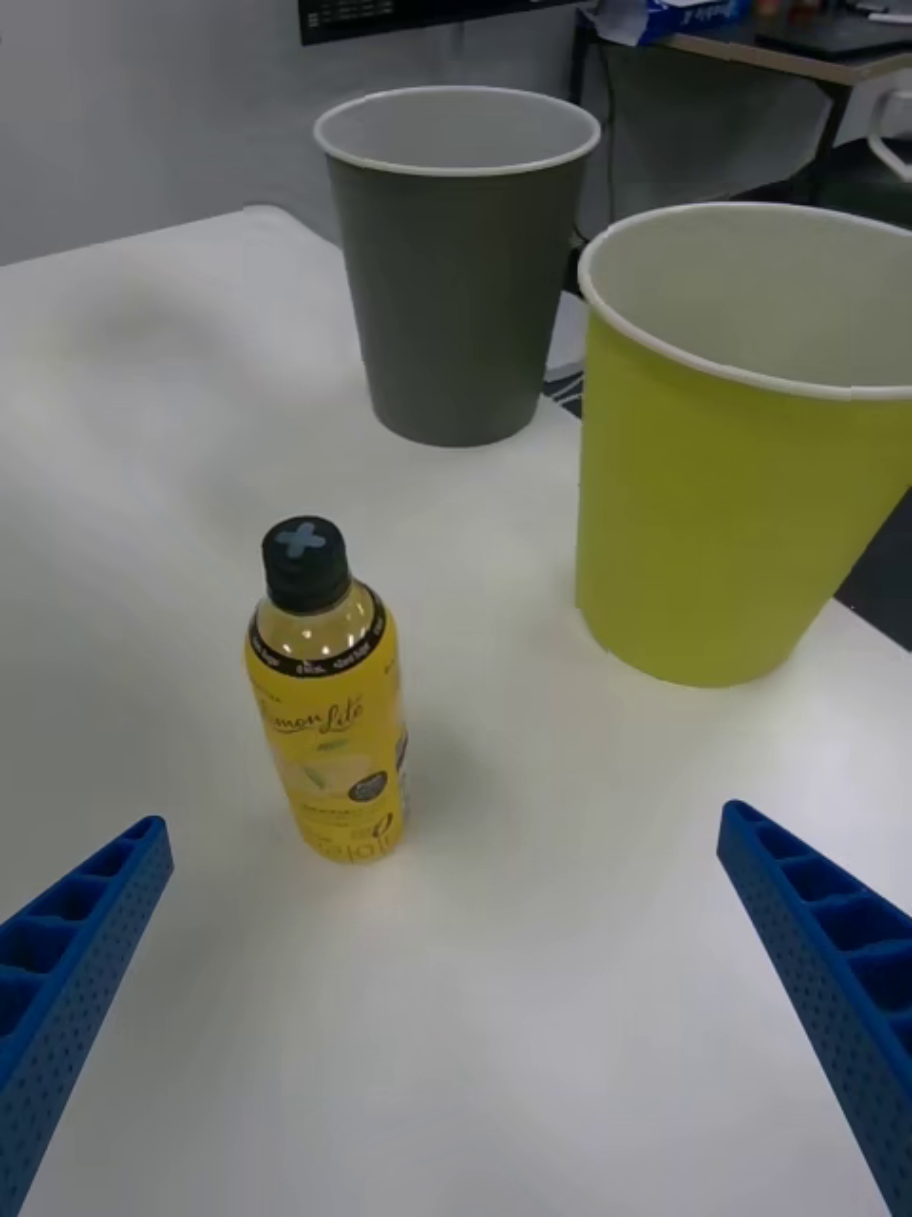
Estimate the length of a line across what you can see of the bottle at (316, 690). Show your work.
Physical size ≈ 6.0 cm
Opposite edges: (254, 697), (400, 681)
Size in pixels = √((400 − 254)² + (697 − 681)²) = 147 px
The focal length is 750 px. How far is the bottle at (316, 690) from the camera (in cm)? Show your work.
Depth = focal length × physical size / size in pixels = 750 × 6.0 / 147 = 30.6 cm
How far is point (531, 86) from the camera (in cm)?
218.2
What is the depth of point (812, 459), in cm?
32.7
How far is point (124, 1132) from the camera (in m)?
0.315
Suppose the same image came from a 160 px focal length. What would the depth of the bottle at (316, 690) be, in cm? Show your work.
Depth = focal length × physical size / size in pixels = 160 × 6.0 / 147 = 6.5 cm
